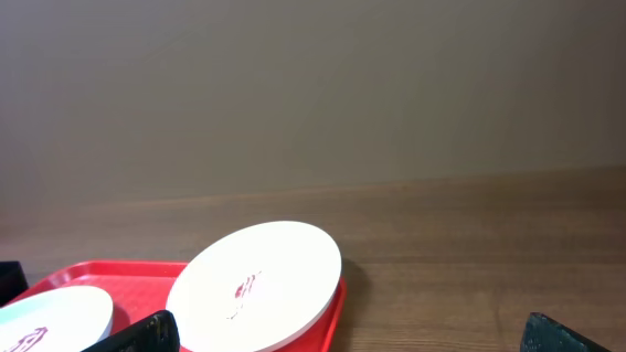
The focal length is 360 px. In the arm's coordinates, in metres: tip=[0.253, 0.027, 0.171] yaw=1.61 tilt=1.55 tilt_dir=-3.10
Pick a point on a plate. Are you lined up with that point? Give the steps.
Plate: pixel (251, 294)
Going straight down, the gripper lands: below the picture
Error right in the picture ≈ -0.131 m
Error up in the picture ≈ 0.230 m
Picture right, in the arm's axes = (cos(yaw), sin(yaw)) = (cos(1.61), sin(1.61)) = (-0.039, 0.999)
Picture up, in the arm's axes = (-sin(yaw), cos(yaw)) = (-0.999, -0.039)
Move = error right × picture right + error up × picture up = -0.131 × (-0.039, 0.999) + 0.230 × (-0.999, -0.039) = (-0.225, -0.140) m
Target = tip + move = (0.253, 0.027) + (-0.225, -0.140) = (0.028, -0.113) m
Distance to move = √((-0.225)² + (-0.140)²) = 0.265 m
Lined up (within 0.02 m)? 0.265 ≥ 0.02, so no
